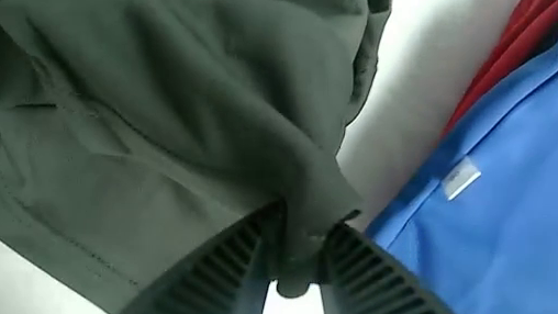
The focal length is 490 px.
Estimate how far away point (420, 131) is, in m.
0.216
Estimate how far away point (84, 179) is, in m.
0.198
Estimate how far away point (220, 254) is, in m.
0.111
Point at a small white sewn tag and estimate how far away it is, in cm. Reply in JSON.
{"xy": [464, 172], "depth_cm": 16.8}
